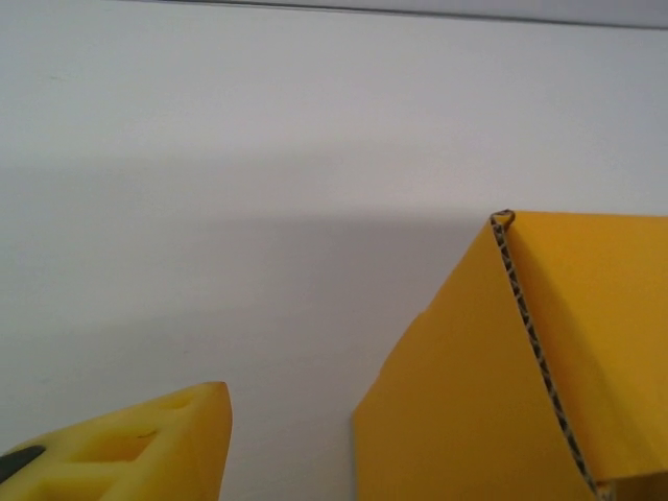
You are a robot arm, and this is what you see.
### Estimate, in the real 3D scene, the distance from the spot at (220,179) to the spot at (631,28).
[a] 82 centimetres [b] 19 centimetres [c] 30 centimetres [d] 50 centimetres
d

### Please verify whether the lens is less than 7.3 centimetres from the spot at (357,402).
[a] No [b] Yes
a

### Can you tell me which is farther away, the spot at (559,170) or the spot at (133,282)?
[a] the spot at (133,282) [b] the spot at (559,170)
b

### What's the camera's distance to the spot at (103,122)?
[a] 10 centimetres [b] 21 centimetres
b

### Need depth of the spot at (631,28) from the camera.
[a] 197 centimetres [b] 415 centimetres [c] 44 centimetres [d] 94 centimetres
c

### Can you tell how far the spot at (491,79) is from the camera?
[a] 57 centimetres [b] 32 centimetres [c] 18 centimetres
b

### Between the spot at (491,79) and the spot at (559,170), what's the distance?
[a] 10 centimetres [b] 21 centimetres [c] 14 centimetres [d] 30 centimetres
a

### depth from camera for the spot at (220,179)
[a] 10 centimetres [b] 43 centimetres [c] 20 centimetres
c

